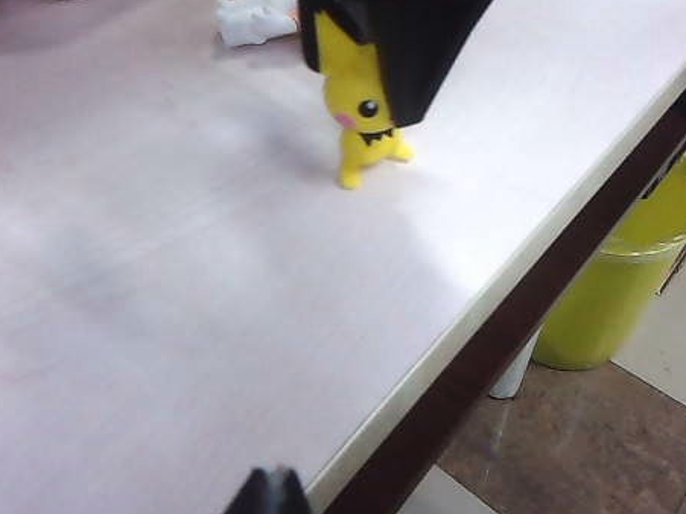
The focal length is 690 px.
Of the spot at (677, 25) and the spot at (353, 84), the one farther from the camera is the spot at (677, 25).
The spot at (127, 222) has a depth from the camera of 23.9 cm.
The spot at (423, 164) lies at roughly 25.5 cm from the camera.
As for the spot at (565, 338) and the spot at (69, 437), the farther away is the spot at (565, 338).
The camera's distance to the spot at (181, 280) comes out to 22.2 cm.
